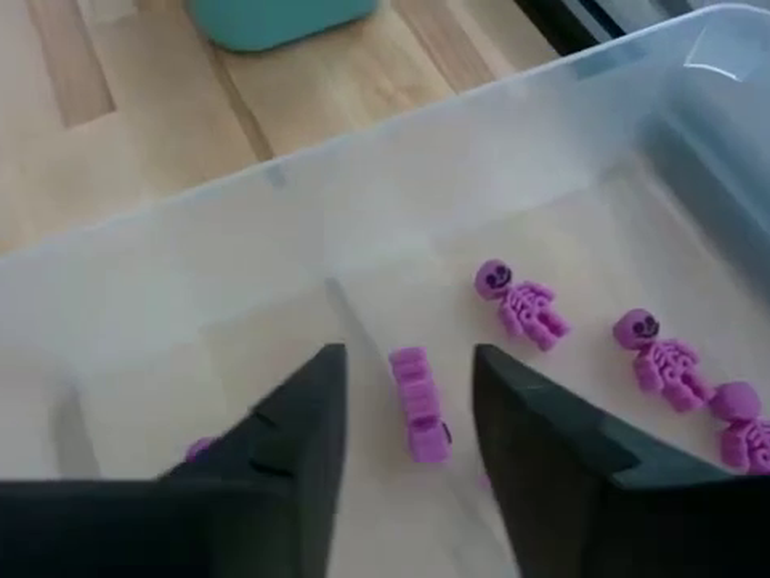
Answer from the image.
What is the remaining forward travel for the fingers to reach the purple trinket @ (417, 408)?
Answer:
39 millimetres
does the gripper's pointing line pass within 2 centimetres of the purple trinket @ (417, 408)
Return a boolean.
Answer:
False
